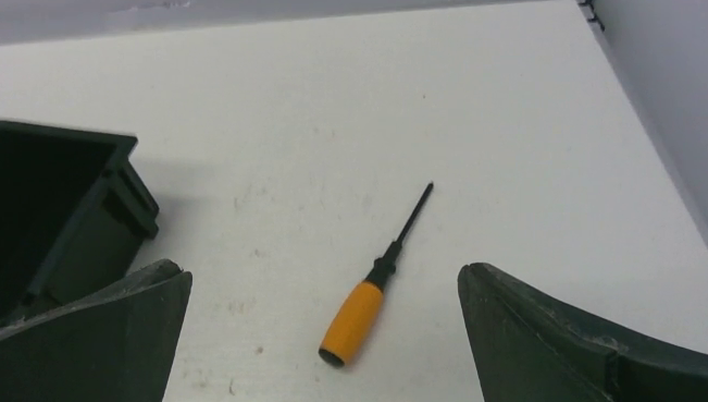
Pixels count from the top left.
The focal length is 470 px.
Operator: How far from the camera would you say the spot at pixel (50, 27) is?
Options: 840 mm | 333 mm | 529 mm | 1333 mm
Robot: 529 mm
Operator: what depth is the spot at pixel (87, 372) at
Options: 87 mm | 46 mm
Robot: 87 mm
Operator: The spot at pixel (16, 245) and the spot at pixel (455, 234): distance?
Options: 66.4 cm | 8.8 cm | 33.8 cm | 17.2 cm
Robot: 33.8 cm
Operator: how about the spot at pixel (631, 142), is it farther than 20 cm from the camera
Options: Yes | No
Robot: Yes
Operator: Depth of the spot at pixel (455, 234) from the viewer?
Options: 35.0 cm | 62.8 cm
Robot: 35.0 cm
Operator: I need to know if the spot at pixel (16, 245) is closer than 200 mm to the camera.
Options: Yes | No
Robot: No
